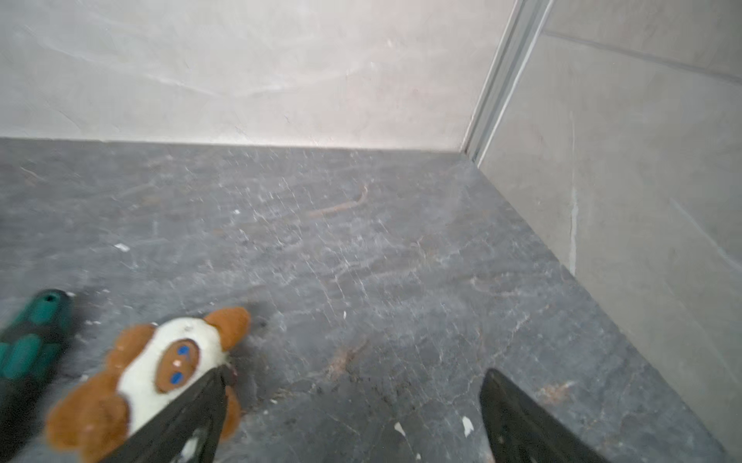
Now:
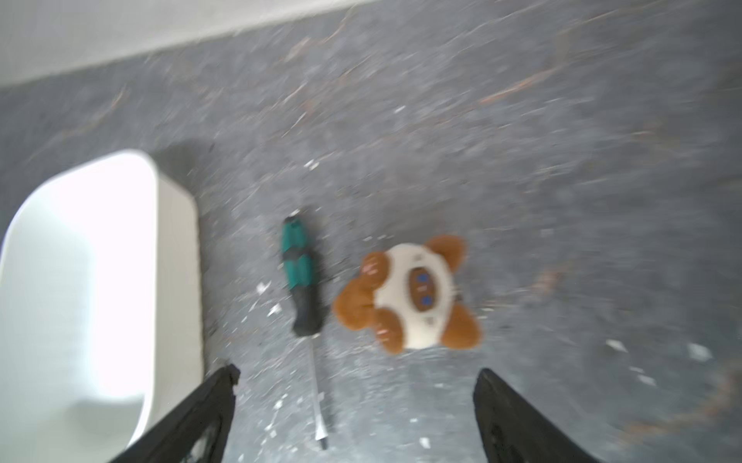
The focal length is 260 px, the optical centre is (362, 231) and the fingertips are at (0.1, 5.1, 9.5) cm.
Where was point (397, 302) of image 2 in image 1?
[136, 384]
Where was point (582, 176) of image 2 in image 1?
[374, 270]
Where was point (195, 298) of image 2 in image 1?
out of view
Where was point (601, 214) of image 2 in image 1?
[387, 300]
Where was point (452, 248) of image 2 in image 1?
[231, 320]
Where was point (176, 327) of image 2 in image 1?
out of view
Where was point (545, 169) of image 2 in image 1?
[347, 263]
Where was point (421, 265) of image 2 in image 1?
[187, 337]
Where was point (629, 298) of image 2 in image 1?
[409, 374]
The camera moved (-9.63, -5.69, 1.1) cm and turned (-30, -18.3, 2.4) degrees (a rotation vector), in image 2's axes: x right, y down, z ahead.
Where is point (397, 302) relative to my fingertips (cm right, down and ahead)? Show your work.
In image 1: (136, 384)
Lens distortion: small
Corrected for the turn = (136, 384) rotated by (30, 18.3, -2.4) degrees = (274, 226)
Parallax in x = 274 − 397 = -123 px
Pixels from centre = 274 − 362 = -88 px
Depth = (focal length × move right − pixels from centre × move ahead) / parallax = (260 × (-9.63) − (-88) × 1.1) / (-123) = (-2503.8 − (-96.8)) / (-123) = -2407 / (-123) = 19.6 cm
Right of the camera ≈ 2.6 cm
Down from the camera ≈ 5.0 cm
From the fingertips = (right, down, depth) − fingertips = (2.6, 5.0, 19.6) − (0.1, 5.1, 9.5) = (2.5, -0.1, 10.1) cm
Would closing now pinch that exact spot? no
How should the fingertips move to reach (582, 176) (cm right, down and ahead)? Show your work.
In image 1: (374, 270)
Lens distortion: small
Corrected for the turn = (374, 270) rotated by (30, 18.3, -2.4) degrees = (466, 122)
Parallax in x = 466 − 582 = -116 px
Pixels from centre = 466 − 362 = 104 px
Depth = (focal length × move right − pixels from centre × move ahead) / parallax = (260 × (-9.63) − 104 × 1.1) / (-116) = (-2503.8 − 114.4) / (-116) = -2618.2 / (-116) = 22.6 cm
Right of the camera ≈ 19.2 cm
Down from the camera ≈ -4.4 cm
From the fingertips = (right, down, depth) − fingertips = (19.2, -4.4, 22.6) − (0.1, 5.1, 9.5) = (19.1, -9.5, 13.1) cm
Would closing now pinch that exact spot? no
